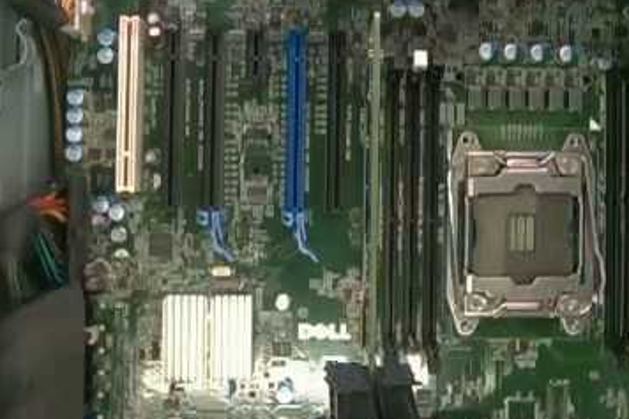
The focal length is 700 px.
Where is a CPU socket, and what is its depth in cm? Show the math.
Pixel: (523, 248)
Endpoints: (522, 317), (528, 153)
Apparent size = √((528 - 522)² + (317 - 153)²) = 164 px
Actual size ≈ 8.3 cm
Depth = focal length · actual size / apparent size = 700 · 8.3 / 164 = 35.4 cm
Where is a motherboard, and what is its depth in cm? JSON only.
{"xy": [472, 253], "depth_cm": 35.2}
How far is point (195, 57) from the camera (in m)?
0.35
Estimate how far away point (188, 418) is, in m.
0.35
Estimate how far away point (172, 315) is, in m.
0.34
